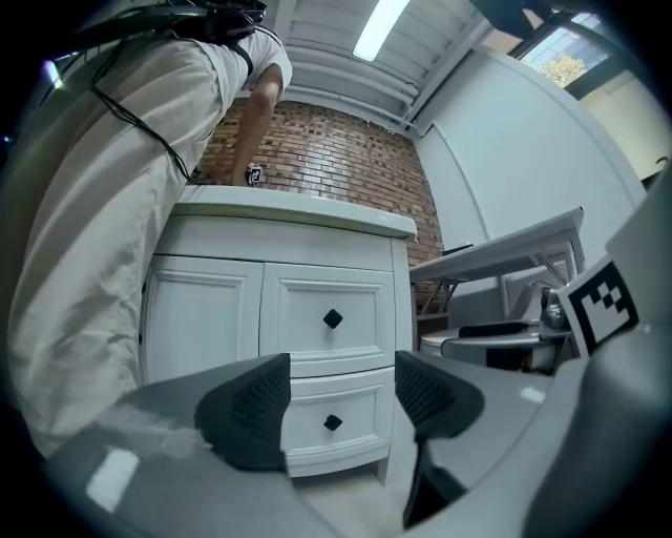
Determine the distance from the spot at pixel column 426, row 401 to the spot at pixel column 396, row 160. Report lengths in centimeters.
149 cm
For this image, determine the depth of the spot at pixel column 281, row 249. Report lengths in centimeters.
30 cm
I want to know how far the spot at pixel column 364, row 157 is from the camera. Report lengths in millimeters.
1017 mm
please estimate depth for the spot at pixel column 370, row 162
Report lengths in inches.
40 in
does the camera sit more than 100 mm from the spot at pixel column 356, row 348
yes
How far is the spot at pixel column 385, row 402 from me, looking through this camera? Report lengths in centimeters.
29 cm
